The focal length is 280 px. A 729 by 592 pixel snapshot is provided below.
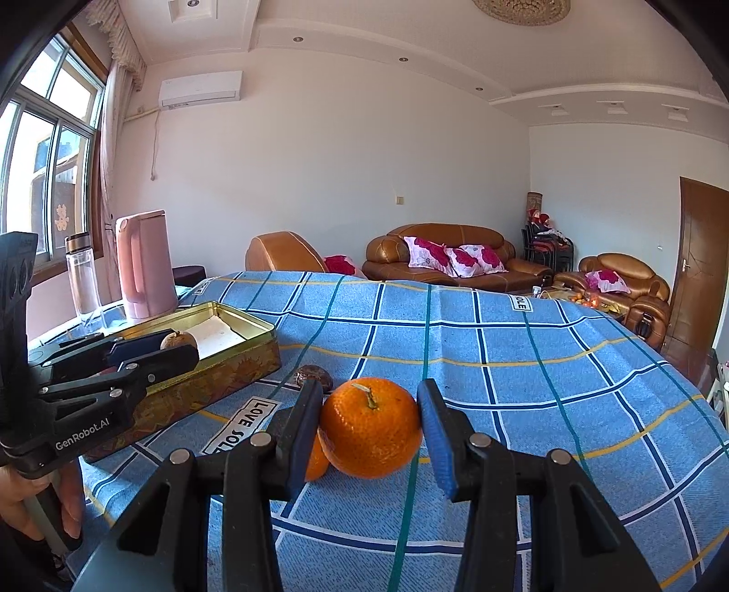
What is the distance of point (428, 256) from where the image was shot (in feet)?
7.99

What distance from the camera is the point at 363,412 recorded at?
10.1 cm

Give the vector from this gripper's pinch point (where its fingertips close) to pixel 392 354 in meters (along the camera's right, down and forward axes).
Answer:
(0.030, 0.016, 0.229)

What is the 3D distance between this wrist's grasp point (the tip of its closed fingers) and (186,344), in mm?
117

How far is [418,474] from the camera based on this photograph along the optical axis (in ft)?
0.60

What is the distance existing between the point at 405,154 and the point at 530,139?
259.3 centimetres

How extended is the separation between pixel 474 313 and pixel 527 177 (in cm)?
453.7

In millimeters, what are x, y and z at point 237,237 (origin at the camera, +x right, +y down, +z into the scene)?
(-1198, -704, 2308)

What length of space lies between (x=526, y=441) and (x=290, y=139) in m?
2.79

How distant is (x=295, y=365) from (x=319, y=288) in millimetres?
179

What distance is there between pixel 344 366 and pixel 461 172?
3.50 m

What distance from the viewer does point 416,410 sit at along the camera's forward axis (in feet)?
0.35

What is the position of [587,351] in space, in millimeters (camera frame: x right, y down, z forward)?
(293, 50, 287)

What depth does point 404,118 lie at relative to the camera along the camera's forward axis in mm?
2554

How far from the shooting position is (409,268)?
2398 mm

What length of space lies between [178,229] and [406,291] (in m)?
2.49

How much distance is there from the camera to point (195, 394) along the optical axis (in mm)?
236

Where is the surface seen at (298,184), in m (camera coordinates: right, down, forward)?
(-0.653, -1.215, 2.383)

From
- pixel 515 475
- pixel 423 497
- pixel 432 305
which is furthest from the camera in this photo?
pixel 432 305

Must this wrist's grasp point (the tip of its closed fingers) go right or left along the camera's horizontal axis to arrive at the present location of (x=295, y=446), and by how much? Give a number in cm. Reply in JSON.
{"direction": "left", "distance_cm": 2.2}

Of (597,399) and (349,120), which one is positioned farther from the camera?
(349,120)

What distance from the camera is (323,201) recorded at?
253.5cm

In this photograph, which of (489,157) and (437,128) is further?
(489,157)

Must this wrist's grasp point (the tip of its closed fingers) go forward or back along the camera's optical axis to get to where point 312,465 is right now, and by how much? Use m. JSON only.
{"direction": "forward", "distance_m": 0.034}

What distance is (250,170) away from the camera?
7.055 ft

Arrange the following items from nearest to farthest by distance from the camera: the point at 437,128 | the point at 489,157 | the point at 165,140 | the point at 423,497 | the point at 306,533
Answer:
the point at 306,533
the point at 423,497
the point at 165,140
the point at 437,128
the point at 489,157

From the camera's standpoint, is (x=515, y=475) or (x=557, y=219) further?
(x=557, y=219)
